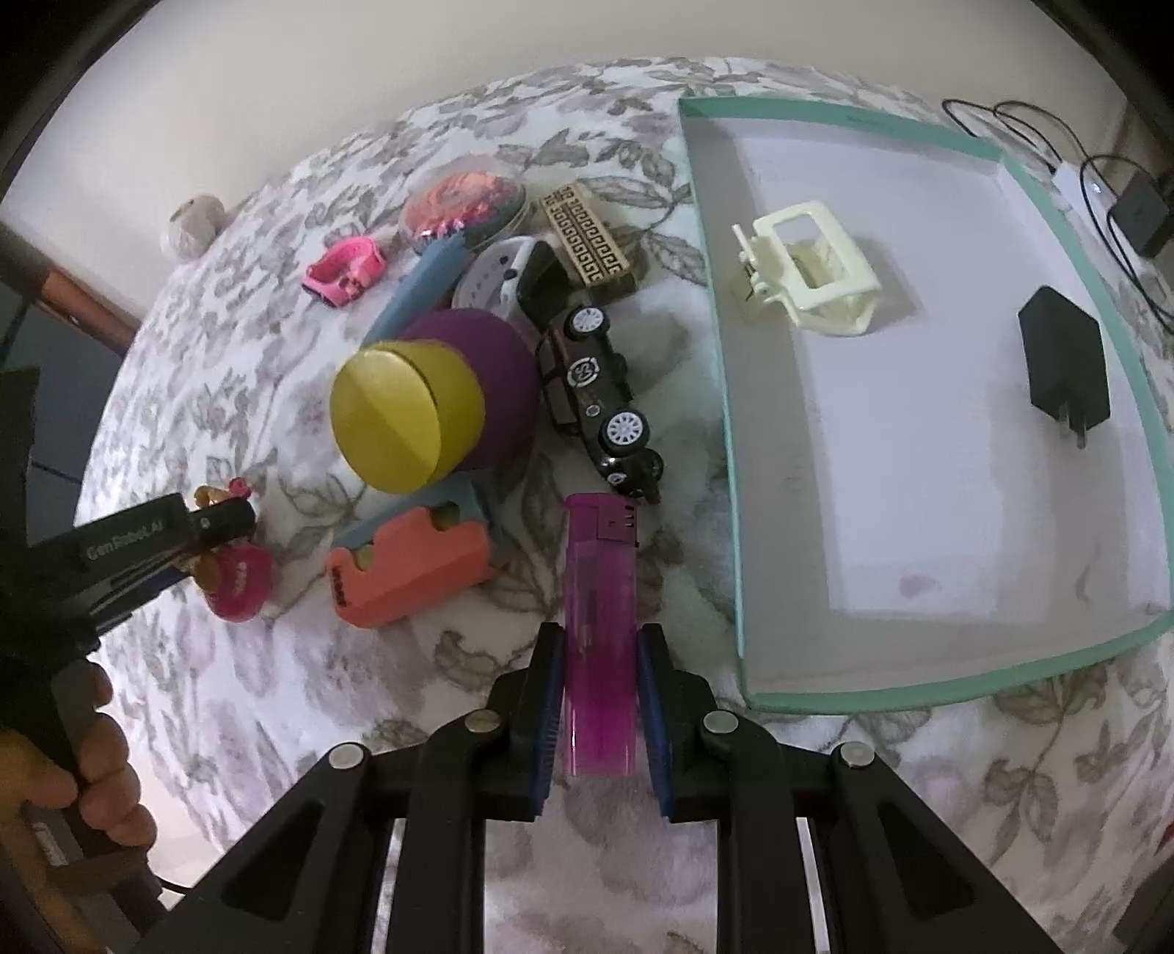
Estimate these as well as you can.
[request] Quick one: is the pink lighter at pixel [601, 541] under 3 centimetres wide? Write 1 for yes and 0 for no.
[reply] 1
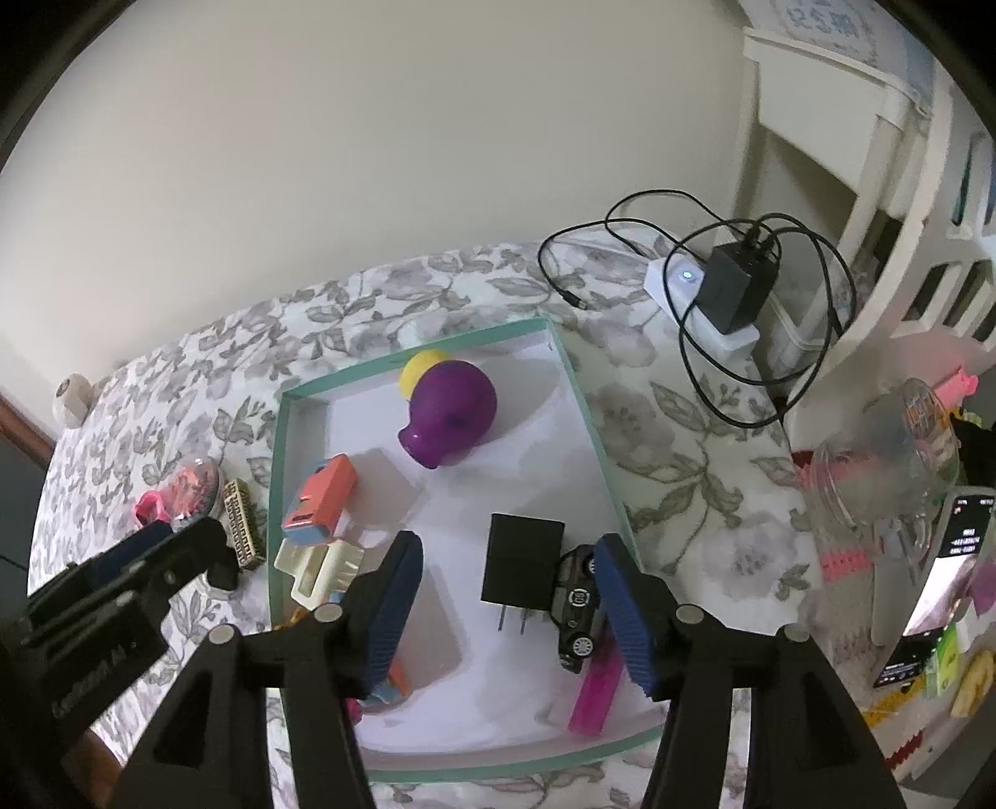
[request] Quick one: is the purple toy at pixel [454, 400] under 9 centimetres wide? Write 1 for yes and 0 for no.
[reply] 1
